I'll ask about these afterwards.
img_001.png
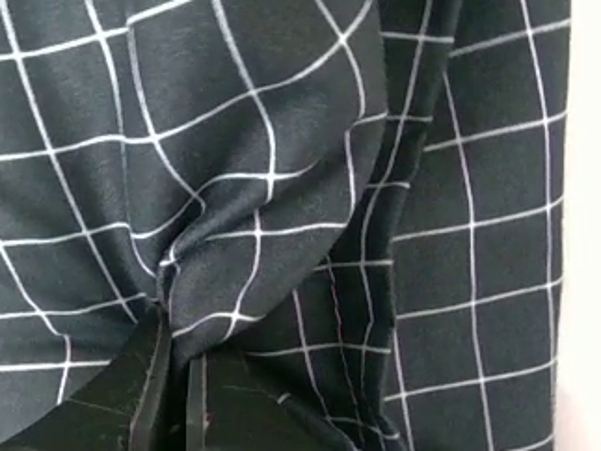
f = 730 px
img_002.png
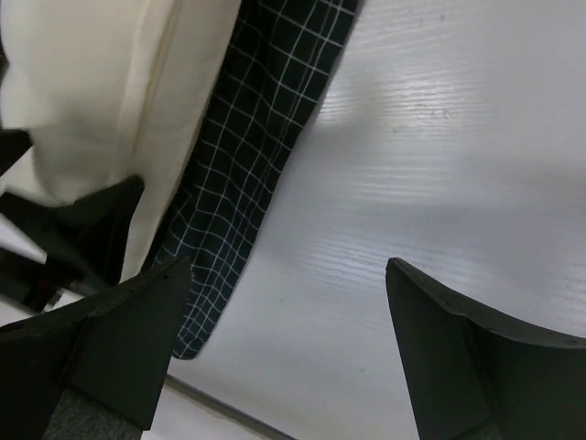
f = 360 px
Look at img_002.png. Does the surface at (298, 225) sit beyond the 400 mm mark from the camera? No.
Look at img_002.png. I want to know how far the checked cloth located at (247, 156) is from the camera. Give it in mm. 252 mm.
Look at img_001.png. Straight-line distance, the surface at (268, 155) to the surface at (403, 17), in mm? 47 mm.
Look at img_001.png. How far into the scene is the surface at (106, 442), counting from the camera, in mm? 78 mm.
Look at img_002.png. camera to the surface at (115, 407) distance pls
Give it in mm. 91 mm.
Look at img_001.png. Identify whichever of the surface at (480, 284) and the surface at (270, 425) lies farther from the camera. The surface at (480, 284).
